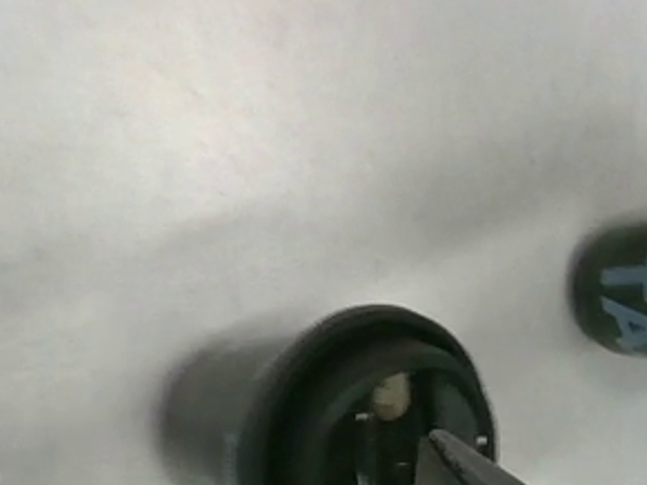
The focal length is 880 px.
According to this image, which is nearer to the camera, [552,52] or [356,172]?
[356,172]

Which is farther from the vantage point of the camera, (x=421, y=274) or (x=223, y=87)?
(x=421, y=274)

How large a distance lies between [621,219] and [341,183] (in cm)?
18.2

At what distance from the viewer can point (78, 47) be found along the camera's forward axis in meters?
0.311

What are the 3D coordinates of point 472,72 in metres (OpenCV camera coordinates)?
(0.067, -0.077, 0.423)

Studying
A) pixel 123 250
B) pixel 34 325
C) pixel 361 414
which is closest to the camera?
pixel 361 414

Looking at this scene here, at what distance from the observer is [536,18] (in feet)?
1.476

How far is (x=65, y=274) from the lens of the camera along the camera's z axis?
301 millimetres

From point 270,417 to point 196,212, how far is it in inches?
4.68

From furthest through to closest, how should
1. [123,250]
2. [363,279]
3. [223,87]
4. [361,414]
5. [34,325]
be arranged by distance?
[363,279] → [223,87] → [123,250] → [34,325] → [361,414]

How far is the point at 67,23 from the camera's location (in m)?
0.309

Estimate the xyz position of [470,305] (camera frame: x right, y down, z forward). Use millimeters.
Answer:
(67, 30, 414)

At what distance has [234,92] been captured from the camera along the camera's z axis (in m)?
0.348

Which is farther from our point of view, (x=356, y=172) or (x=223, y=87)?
(x=356, y=172)

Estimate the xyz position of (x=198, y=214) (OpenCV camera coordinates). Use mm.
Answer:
(-48, -10, 334)

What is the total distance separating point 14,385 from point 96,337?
0.113 ft

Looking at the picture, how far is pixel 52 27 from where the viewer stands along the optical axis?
30.6cm

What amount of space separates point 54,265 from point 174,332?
0.053 metres

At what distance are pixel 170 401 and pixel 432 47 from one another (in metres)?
0.199

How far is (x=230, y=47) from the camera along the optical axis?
348 mm

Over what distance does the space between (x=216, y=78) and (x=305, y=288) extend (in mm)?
90

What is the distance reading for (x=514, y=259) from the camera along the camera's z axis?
0.432 metres

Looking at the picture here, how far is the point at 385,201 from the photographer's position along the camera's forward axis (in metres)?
0.388
